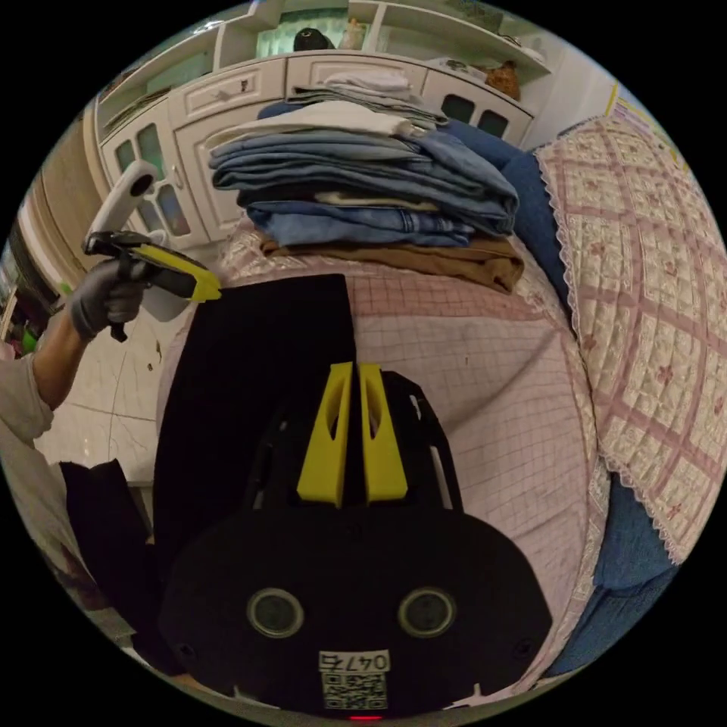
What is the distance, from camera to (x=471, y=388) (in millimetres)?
284

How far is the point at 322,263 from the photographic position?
349 millimetres

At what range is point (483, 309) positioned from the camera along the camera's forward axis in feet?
1.136

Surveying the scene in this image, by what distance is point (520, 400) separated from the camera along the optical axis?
11.26 inches

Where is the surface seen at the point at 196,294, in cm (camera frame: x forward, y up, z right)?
(26.7, 12.2, -27.7)

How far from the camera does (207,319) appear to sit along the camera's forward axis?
28.0 cm

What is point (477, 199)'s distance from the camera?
0.281 metres

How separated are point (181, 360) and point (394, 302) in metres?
0.347

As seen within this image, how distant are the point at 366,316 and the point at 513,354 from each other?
10.25 inches

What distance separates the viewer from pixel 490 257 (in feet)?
1.228

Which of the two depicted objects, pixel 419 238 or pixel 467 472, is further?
pixel 419 238

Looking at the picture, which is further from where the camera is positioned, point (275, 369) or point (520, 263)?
point (520, 263)

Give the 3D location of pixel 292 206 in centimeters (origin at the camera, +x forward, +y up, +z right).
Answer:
(29.3, 28.5, -13.0)

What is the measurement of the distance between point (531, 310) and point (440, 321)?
251 mm

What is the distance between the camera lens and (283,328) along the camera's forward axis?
11.14 inches

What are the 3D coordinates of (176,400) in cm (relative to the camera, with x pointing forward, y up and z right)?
(22.7, -4.2, -27.0)

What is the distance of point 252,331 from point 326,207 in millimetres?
244

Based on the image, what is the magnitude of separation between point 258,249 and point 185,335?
0.219 metres

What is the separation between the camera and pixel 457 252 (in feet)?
1.234

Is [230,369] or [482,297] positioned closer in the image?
[230,369]

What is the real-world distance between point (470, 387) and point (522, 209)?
554 mm
